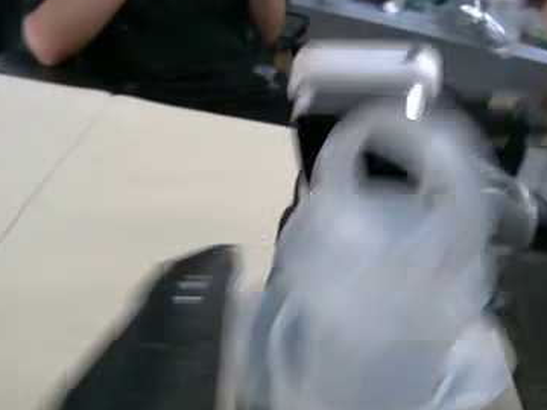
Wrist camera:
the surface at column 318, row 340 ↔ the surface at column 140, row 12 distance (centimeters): 101.3
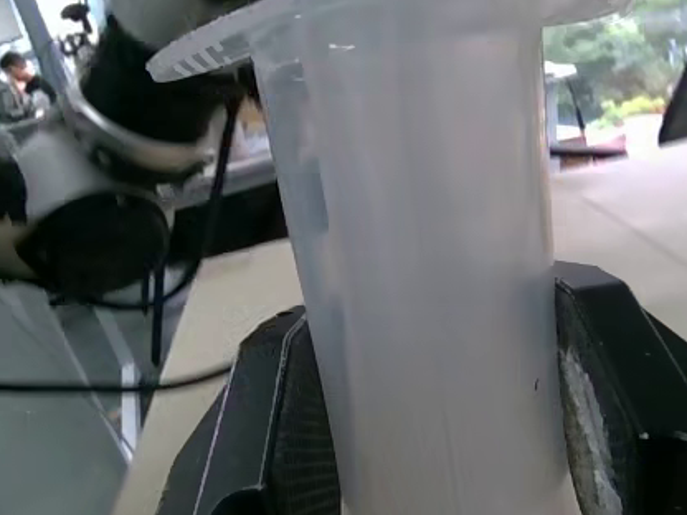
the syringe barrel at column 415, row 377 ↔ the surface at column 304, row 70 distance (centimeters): 3.8
